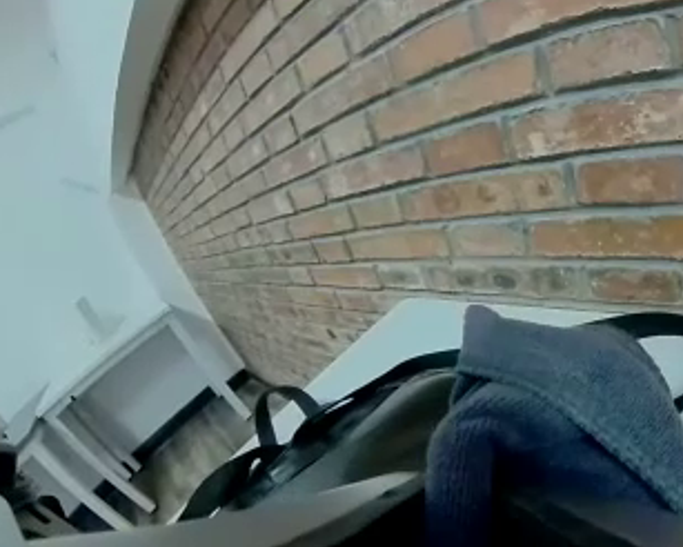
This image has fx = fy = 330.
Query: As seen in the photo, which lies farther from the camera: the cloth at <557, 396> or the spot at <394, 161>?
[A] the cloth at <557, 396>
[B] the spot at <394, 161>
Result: B
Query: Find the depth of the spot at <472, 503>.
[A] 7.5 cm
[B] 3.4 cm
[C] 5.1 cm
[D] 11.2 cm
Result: A
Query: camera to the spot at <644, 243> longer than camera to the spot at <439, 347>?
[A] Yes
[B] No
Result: B
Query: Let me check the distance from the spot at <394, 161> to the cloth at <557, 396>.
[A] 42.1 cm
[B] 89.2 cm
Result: A
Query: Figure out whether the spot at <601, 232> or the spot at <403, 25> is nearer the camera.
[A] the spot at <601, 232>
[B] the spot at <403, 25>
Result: A
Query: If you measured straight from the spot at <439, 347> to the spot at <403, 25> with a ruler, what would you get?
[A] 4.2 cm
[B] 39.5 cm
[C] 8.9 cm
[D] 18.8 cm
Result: B
